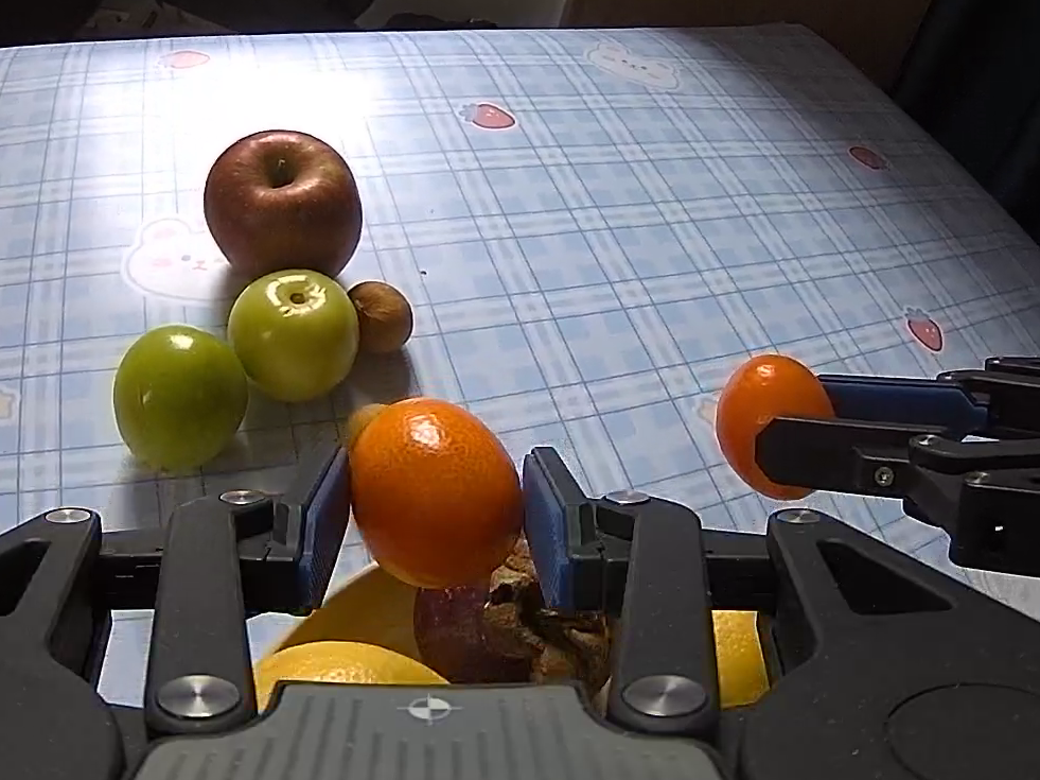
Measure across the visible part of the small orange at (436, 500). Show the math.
Real size ≈ 3.7 cm
Opposite edges: (425, 399), (446, 587)
Size in pixels = √((446 − 425)² + (587 − 399)²) = 189 px
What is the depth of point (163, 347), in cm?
24.7
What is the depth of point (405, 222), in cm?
37.1
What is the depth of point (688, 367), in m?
0.333
